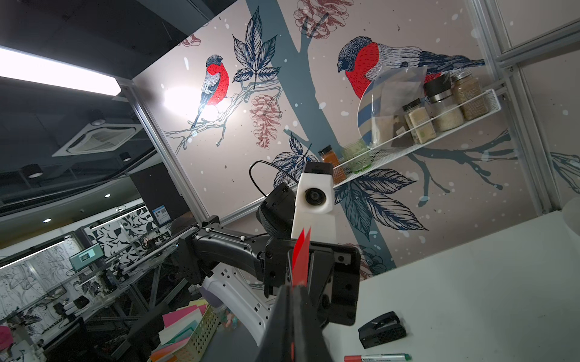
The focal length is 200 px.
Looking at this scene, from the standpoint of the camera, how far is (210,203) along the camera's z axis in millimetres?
780

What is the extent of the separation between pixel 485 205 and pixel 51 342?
10.379 feet

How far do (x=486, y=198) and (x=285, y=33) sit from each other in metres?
0.80

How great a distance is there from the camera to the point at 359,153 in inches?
22.43

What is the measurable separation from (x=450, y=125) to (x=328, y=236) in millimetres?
528

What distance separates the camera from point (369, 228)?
0.73 metres

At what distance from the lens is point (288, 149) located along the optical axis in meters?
0.71

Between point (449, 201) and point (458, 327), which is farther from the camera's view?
point (449, 201)

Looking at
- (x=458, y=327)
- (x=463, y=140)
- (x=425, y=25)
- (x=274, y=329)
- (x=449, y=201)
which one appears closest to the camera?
(x=274, y=329)

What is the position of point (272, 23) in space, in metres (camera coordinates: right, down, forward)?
(-0.060, -0.459, 0.642)

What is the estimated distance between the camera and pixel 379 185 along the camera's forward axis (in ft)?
2.27

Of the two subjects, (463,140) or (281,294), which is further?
(463,140)

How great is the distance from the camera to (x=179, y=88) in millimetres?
707

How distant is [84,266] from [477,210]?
3928mm

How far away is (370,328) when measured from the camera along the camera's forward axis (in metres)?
0.49

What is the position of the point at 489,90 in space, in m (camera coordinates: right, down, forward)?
(0.485, -0.200, 0.495)

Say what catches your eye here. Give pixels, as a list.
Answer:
- marker [376,357]
- paper [301,260]

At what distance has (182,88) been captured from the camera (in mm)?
707
